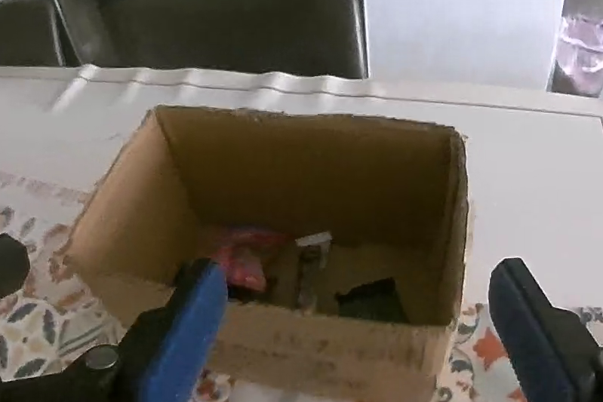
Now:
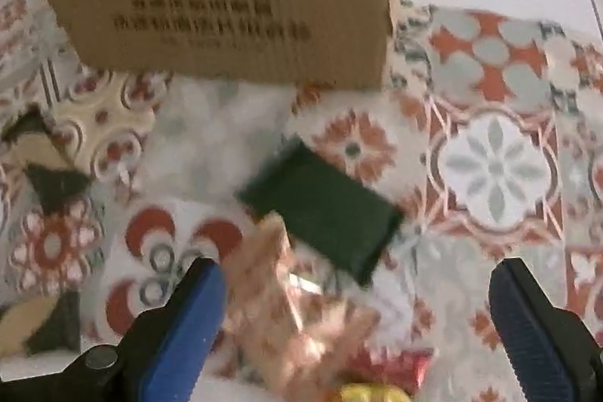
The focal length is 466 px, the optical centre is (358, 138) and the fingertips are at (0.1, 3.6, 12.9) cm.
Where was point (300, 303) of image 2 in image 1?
out of view
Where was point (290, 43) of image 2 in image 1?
[345, 386]
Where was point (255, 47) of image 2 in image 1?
[313, 381]
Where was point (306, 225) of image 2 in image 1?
out of view
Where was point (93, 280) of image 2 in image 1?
out of view
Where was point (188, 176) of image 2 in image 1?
out of view
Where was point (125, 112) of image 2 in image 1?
out of view
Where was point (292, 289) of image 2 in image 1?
out of view
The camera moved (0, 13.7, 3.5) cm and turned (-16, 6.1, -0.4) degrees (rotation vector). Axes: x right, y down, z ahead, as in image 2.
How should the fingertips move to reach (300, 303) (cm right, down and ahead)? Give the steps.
Match in image 1: out of view, so can't triangulate
Depth by eye ≈ 21.0 cm
Right of the camera ≈ -2.7 cm
Down from the camera ≈ 7.8 cm
Offset = (right, down, depth) - fingertips = (-2.7, 7.8, 21.0) - (0.1, 3.6, 12.9) = (-2.8, 4.2, 8.1) cm
If I closed now, would that point be between the fingertips? no
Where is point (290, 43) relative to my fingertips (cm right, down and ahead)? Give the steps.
Match in image 1: (345, 386)
Lens distortion: too large to triangulate
Depth by eye ≈ 27.1 cm
Right of the camera = (x - centre x) · depth / focal length = (290 - 358) · 27.1 / 466 = -4.0 cm
Down from the camera = (y - centre y) · depth / focal length = (43 - 138) · 27.1 / 466 = -5.5 cm
Offset = (right, down, depth) - fingertips = (-4.0, -5.5, 27.1) - (0.1, 3.6, 12.9) = (-4.1, -9.1, 14.2) cm
If I closed now, would that point be between the fingertips? no
